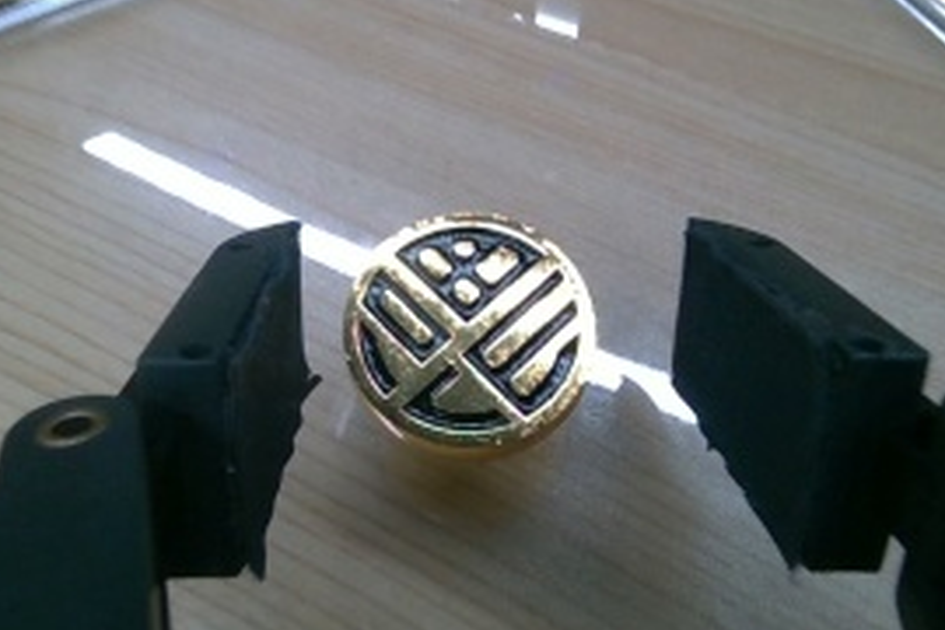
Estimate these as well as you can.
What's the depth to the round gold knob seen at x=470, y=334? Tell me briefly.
The depth of the round gold knob seen at x=470, y=334 is 9.9 cm.
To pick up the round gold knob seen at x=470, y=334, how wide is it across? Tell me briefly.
The round gold knob seen at x=470, y=334 measures 3.2 cm across.
